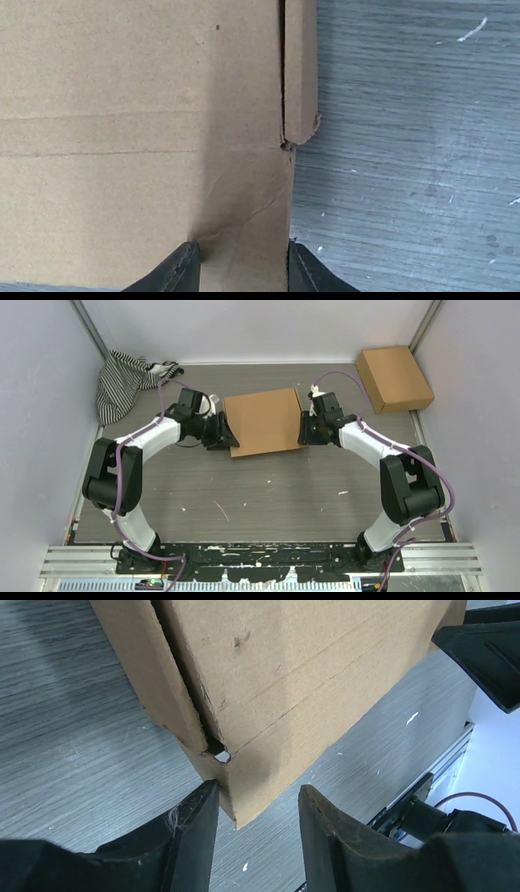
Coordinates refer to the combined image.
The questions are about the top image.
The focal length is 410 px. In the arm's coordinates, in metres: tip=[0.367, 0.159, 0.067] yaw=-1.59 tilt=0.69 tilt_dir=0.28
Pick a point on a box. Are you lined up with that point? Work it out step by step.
Box: pixel (127, 102)
Where the gripper would land, going straight down: (239, 248)
Offset right in the picture ≈ -0.036 m
Offset up in the picture ≈ 0.052 m
Picture right, in the arm's axes = (cos(yaw), sin(yaw)) = (cos(-1.59), sin(-1.59)) = (-0.019, -1.000)
Picture up, in the arm's axes = (-sin(yaw), cos(yaw)) = (1.000, -0.019)
Move = offset right × picture right + offset up × picture up = -0.036 × (-0.019, -1.000) + 0.052 × (1.000, -0.019) = (0.053, 0.035) m
New position = tip + move = (0.367, 0.159) + (0.053, 0.035) = (0.420, 0.194) m
Distance to move = √(0.053² + 0.035²) = 0.064 m
Lined up (within 0.02 m)? 0.064 ≥ 0.02, so no
